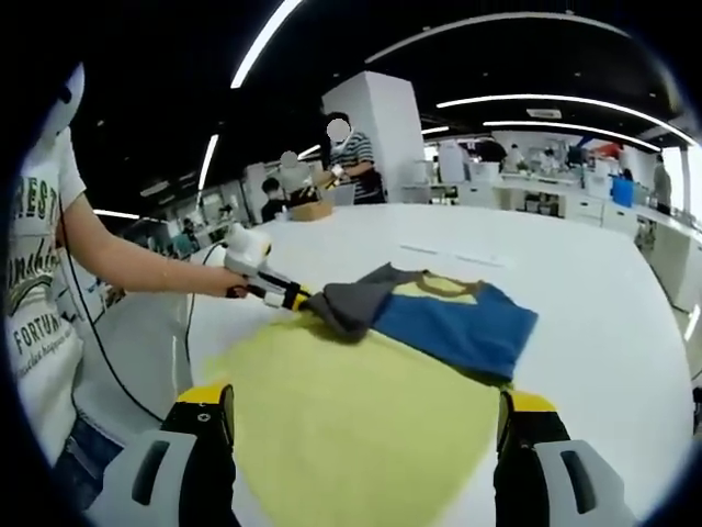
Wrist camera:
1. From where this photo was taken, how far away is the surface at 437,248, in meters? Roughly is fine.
around 0.57 m
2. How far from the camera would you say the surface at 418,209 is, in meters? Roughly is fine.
around 1.07 m
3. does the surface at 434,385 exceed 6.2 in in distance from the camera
yes
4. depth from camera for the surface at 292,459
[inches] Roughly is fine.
around 7 in
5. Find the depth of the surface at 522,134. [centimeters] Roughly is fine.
around 373 cm
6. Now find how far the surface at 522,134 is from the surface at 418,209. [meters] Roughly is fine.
around 5.46 m
